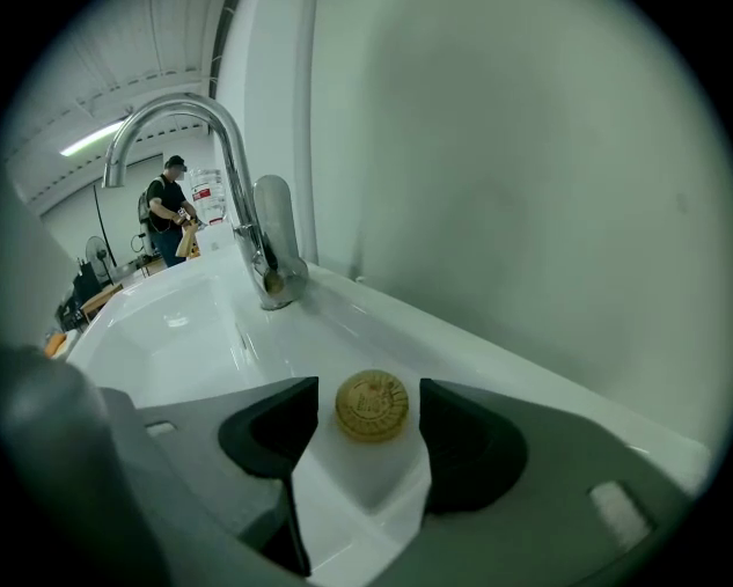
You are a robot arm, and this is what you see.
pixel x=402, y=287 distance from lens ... 0.31 metres
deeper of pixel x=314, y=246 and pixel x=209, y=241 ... pixel x=209, y=241
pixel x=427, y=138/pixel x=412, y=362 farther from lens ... pixel x=427, y=138
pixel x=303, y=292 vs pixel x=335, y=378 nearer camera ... pixel x=335, y=378
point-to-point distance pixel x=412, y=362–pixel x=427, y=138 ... 0.27 metres
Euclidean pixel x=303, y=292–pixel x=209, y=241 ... 1.39 metres
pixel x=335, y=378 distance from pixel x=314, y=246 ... 0.43 metres
